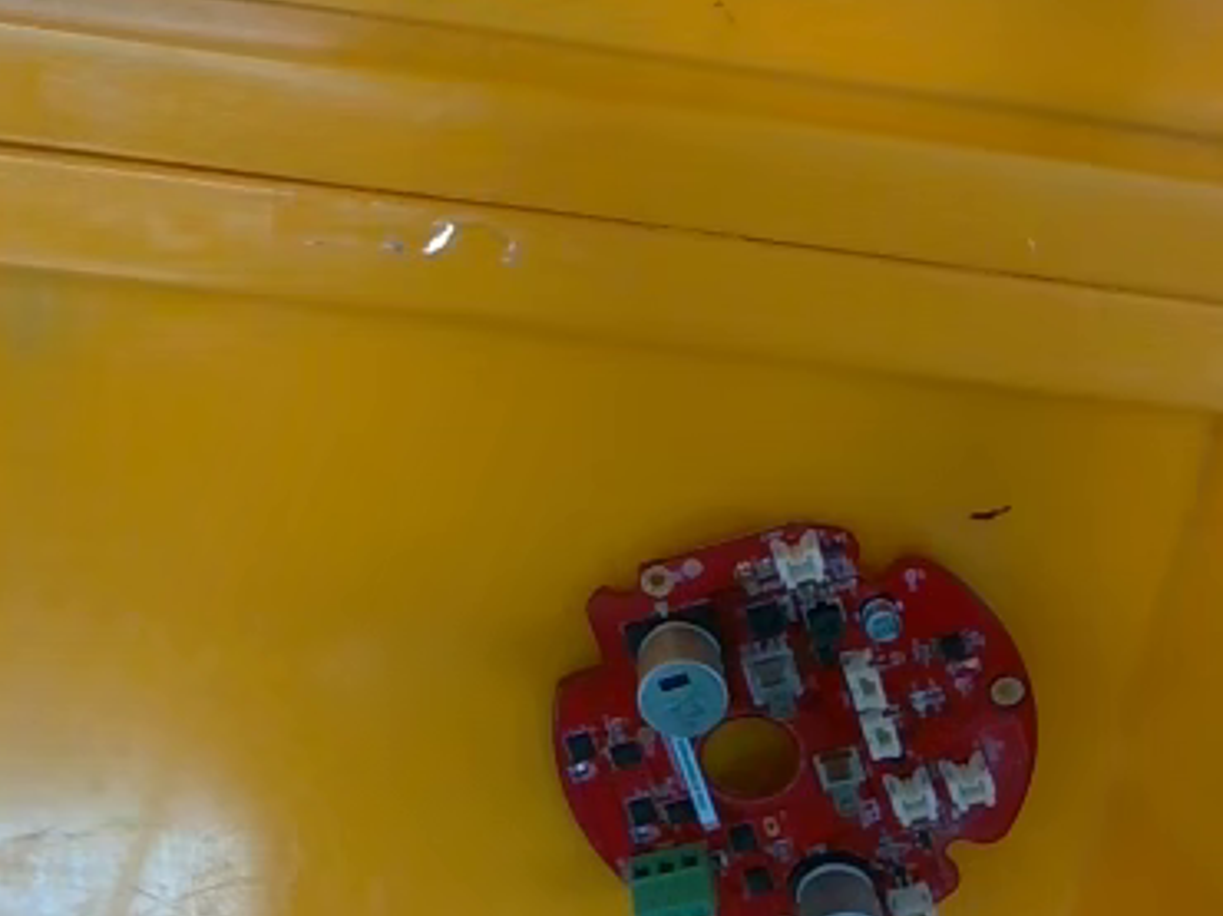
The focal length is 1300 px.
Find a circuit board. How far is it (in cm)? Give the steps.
Position in the image: (725, 725)
Edge pixels: (555, 744), (1037, 717)
Apparent size = √((1037 − 555)² + (744 − 717)²) = 483 px
True size ≈ 9.2 cm
Depth = focal length × true size ÷ apparent size = 1300 × 9.2 ÷ 483 = 24.8 cm
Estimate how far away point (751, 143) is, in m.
0.164
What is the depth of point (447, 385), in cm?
23.9
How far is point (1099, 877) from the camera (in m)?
0.274
